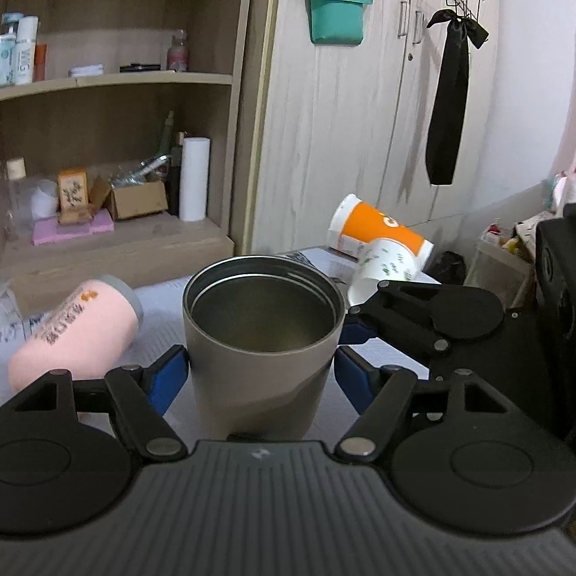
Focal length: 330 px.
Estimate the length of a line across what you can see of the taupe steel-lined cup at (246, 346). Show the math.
Physical span ≈ 6.0 cm
Opposite edges: (187, 345), (334, 349)
Span in pixels = √((334 - 187)² + (349 - 345)²) = 147 px
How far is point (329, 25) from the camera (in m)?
0.456
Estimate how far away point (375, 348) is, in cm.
29.3
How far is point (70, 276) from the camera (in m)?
0.514
